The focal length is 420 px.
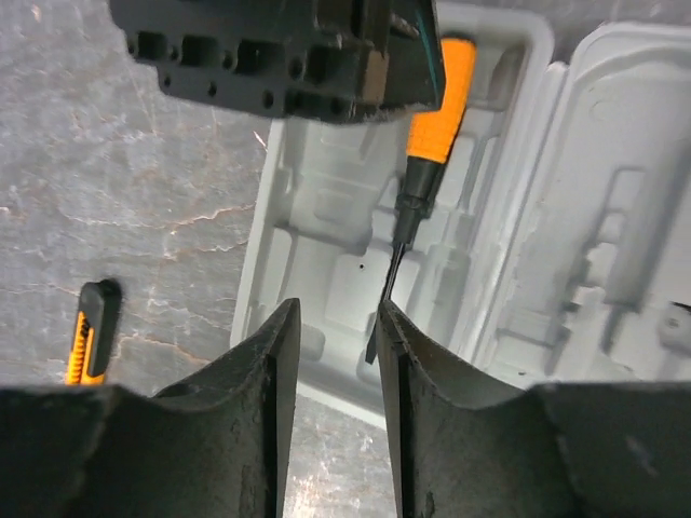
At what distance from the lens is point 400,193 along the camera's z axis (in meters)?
0.21

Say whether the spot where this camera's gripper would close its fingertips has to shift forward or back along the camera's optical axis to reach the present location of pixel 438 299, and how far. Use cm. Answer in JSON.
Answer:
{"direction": "forward", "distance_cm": 5.6}

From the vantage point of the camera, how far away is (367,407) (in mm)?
219

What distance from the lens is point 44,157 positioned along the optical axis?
1.021ft

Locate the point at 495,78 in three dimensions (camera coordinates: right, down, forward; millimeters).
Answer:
(71, -86, 197)

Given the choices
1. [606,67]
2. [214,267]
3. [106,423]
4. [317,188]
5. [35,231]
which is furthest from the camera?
[35,231]

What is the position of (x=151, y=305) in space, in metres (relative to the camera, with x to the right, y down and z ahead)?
(-0.132, 0.031, 0.290)

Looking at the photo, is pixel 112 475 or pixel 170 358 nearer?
pixel 112 475

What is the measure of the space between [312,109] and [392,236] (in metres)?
0.12

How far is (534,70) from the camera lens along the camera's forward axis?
176 mm

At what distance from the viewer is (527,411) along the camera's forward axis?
40 millimetres

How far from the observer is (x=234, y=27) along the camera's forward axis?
89 millimetres

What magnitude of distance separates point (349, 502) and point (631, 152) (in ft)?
0.78

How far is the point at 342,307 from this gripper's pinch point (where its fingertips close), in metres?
0.07

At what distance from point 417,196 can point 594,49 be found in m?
0.09

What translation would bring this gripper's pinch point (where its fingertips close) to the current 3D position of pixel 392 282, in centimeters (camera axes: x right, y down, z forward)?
(2.6, -0.7, 6.2)

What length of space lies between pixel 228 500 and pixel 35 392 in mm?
43

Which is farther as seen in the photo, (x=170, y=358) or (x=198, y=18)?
(x=170, y=358)

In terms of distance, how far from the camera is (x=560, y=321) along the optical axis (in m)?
0.19

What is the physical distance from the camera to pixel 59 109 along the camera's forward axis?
301 mm

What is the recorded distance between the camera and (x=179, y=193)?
0.27 metres

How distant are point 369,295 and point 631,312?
0.12 m

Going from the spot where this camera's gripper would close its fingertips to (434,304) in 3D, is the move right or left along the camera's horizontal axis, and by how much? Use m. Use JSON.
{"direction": "right", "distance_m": 0.046}

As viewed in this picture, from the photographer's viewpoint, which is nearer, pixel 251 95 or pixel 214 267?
pixel 251 95

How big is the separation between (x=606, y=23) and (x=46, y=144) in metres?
0.36

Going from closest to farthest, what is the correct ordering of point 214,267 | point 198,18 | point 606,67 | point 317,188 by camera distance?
point 198,18
point 606,67
point 317,188
point 214,267

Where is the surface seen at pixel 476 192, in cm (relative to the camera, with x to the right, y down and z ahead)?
(6.1, -3.1, 19.4)
